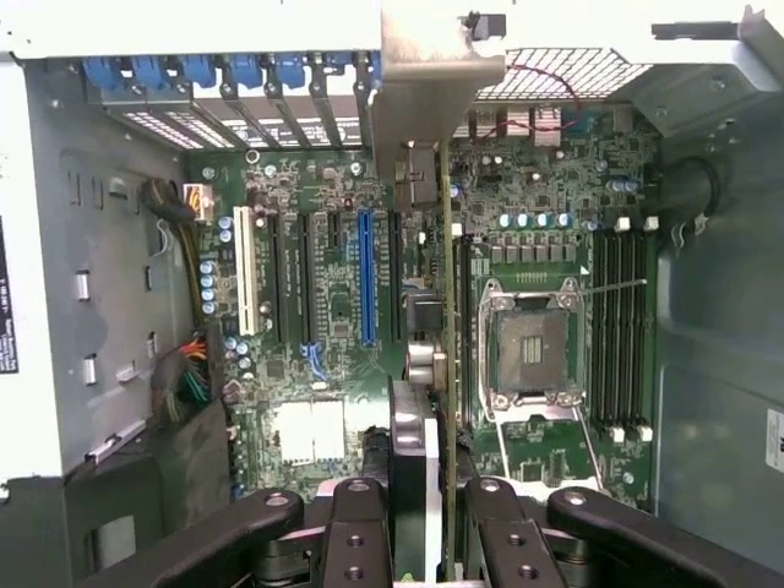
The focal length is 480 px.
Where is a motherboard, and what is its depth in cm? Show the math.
Location: (314, 262)
Edge pixels: (202, 300), (652, 307)
Size in the image = sqrt((652 - 202)^2 + (307 - 300)^2) = 450 px
True size ≈ 31.6 cm
Depth = focal length * true size / size in the image = 480 * 31.6 / 450 = 33.7 cm
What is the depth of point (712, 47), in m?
0.198
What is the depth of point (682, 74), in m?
0.230
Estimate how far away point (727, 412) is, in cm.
27.4
